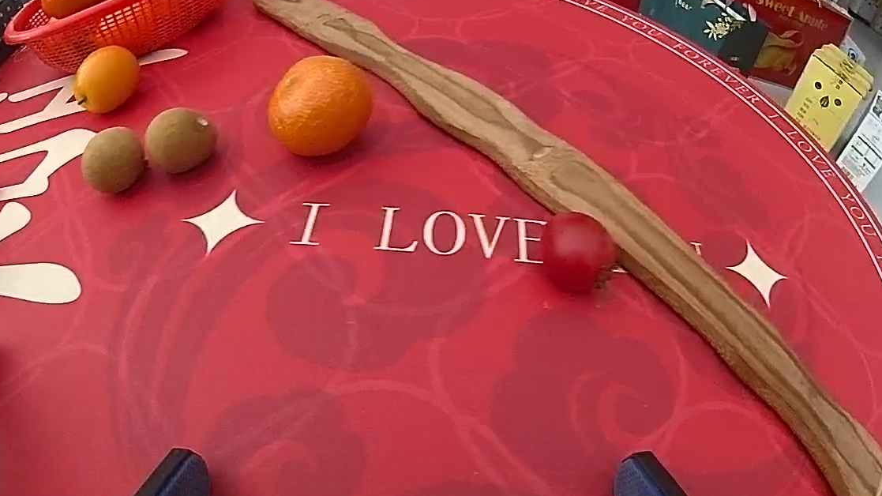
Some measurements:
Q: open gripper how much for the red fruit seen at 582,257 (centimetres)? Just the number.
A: 2.2
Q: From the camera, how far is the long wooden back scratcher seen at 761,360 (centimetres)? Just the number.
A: 11.6
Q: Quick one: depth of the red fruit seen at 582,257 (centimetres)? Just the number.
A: 12.6
